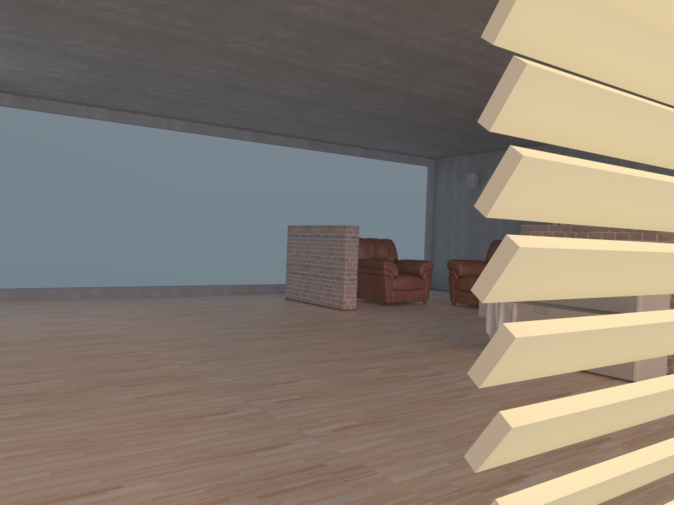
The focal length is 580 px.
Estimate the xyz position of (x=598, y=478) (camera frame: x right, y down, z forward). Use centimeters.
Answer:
(22, 19, 49)

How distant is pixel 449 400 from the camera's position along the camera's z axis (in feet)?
10.6

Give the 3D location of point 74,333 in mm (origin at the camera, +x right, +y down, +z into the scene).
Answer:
(-2230, 684, 4951)

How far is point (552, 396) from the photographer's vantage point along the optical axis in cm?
339

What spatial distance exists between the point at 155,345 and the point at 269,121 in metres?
4.33

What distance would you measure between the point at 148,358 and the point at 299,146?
5850mm

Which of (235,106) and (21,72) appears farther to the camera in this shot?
(235,106)

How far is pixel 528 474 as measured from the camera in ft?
7.27

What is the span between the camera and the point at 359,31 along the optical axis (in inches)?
176

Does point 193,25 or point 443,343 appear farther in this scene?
point 443,343

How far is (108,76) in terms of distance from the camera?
19.7ft

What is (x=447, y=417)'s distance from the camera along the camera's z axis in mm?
2904

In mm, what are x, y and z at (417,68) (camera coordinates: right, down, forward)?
(741, -1690, 5363)

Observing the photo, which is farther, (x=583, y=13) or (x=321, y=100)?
(x=321, y=100)

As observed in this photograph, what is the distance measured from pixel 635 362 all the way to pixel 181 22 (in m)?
4.01

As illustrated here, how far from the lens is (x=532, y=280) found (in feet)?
1.48

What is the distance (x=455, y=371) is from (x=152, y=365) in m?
2.02

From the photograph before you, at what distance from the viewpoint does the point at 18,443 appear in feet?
7.70

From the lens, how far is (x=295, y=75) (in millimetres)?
5741

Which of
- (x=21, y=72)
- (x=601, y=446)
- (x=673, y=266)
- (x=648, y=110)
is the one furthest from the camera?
(x=21, y=72)

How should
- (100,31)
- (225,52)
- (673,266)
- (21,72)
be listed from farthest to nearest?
(21,72) > (225,52) > (100,31) > (673,266)

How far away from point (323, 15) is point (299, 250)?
4.23 metres

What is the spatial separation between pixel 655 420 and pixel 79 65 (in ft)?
18.3
